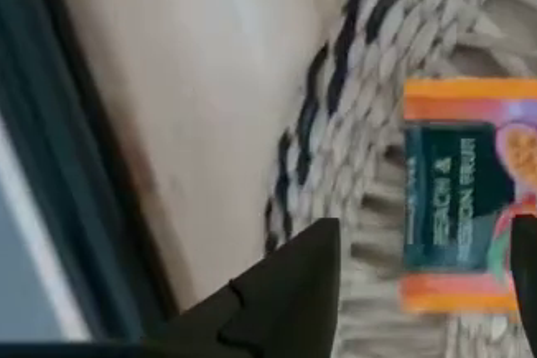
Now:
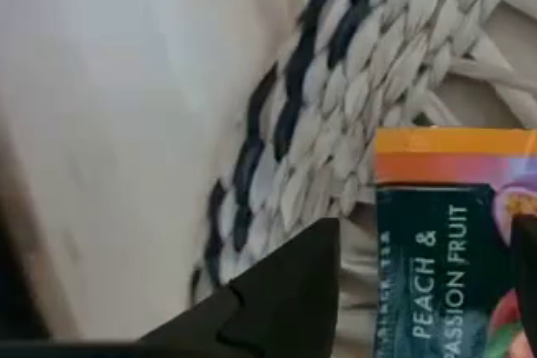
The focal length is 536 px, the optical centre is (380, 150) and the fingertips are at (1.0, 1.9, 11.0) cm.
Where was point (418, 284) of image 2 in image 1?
[437, 200]
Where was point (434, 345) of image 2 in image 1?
[450, 248]
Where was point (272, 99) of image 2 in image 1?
[324, 69]
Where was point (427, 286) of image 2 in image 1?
[444, 201]
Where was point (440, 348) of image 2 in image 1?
[455, 250]
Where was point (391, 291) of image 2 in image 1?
[415, 205]
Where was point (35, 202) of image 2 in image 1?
[149, 154]
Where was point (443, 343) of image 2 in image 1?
[457, 246]
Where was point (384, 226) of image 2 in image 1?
[411, 154]
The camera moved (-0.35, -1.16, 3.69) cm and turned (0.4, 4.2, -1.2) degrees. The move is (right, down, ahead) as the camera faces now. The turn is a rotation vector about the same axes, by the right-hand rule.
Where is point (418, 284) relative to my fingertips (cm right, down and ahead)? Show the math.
Match in image 1: (437, 200)
Lens distortion: small
Without the rotation = (437, 200) rotated by (-0.4, -4.2, 1.2) degrees = (396, 204)
Disparity in y = 204 - 284 = -80 px
Pixels from centre = 204 - 150 = 54 px
Depth = (focal length × move down - pixels from centre × move ahead) / disparity = (536 × (-1.16) - 54 × 3.69) / (-80) = (-621.76 - 199.26) / (-80) = -821.02 / (-80) = 10.3 cm
Right of the camera = (x - centre x) × depth / focal length = (418 - 380) × 10.3 / 536 = 0.7 cm
Down from the camera = (y - centre y) × depth / focal length = (284 - 150) × 10.3 / 536 = 2.6 cm
From the fingertips = (right, down, depth) - fingertips = (0.7, 2.6, 10.3) - (1.0, 1.9, 11.0) = (-0.3, 0.7, -0.7) cm
Between the fingers? yes
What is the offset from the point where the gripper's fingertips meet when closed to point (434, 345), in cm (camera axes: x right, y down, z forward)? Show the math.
Match in image 1: (450, 248)
Lens distortion: small
Without the rotation = (450, 248) rotated by (-0.4, -4.2, 1.2) degrees = (408, 252)
Disparity in y = 252 - 345 = -93 px
Pixels from centre = 252 - 150 = 102 px
Depth = (focal length × move down - pixels from centre × move ahead) / disparity = (536 × (-1.16) - 102 × 3.69) / (-93) = (-621.76 - 376.38) / (-93) = -998.14 / (-93) = 10.7 cm
Right of the camera = (x - centre x) × depth / focal length = (434 - 380) × 10.7 / 536 = 1.1 cm
Down from the camera = (y - centre y) × depth / focal length = (345 - 150) × 10.7 / 536 = 3.9 cm
From the fingertips = (right, down, depth) - fingertips = (1.1, 3.9, 10.7) - (1.0, 1.9, 11.0) = (0.1, 2.0, -0.3) cm
Between the fingers? maybe
